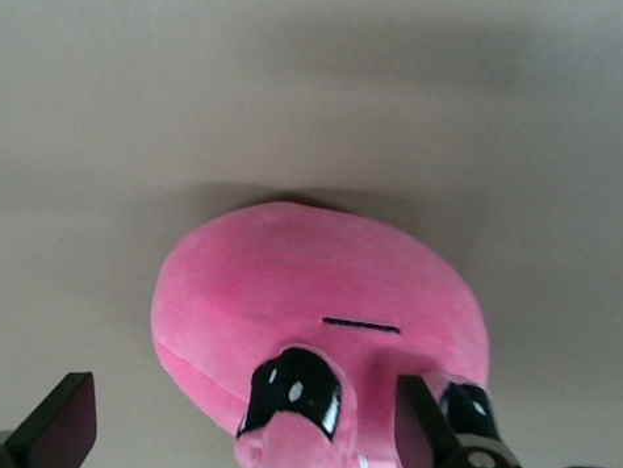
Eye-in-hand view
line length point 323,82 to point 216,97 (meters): 0.064
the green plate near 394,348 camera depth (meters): not found
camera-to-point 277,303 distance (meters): 0.223
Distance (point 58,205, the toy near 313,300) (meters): 0.197
